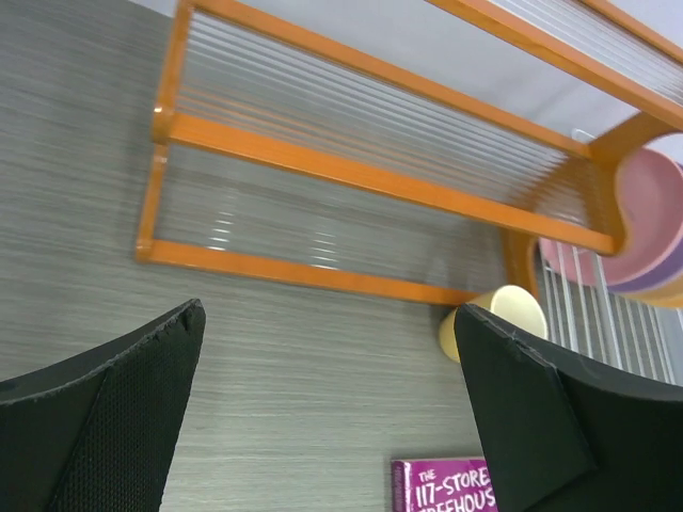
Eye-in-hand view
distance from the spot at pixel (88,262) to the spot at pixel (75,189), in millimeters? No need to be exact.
72 mm
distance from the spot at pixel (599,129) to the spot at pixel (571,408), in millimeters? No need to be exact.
710 mm
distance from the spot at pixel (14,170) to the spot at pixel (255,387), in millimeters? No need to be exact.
289 mm
